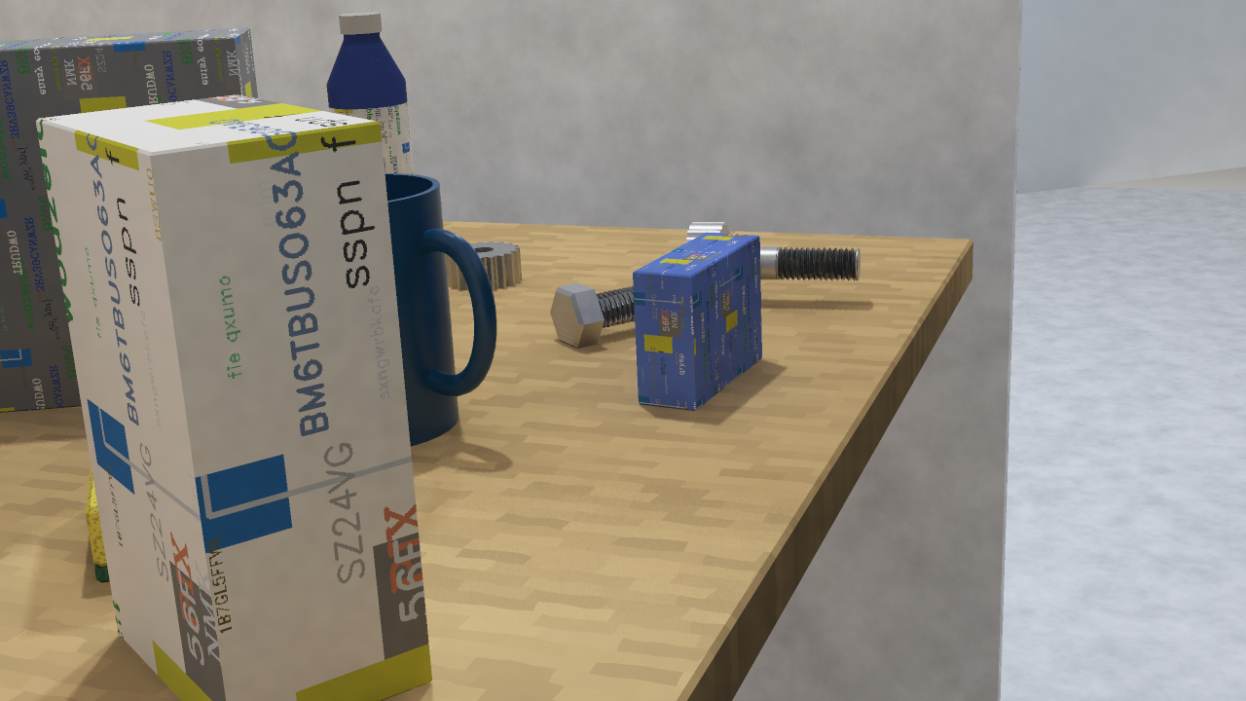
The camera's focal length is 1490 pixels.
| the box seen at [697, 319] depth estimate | 0.691 m. |
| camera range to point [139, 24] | 1.370 m. |
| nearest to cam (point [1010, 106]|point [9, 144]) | Point [9, 144]. |
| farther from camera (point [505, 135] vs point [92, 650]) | Point [505, 135]. |
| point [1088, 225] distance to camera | 4.439 m. |
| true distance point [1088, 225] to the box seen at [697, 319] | 4.001 m. |
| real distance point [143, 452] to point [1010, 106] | 0.834 m. |
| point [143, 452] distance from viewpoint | 0.439 m. |
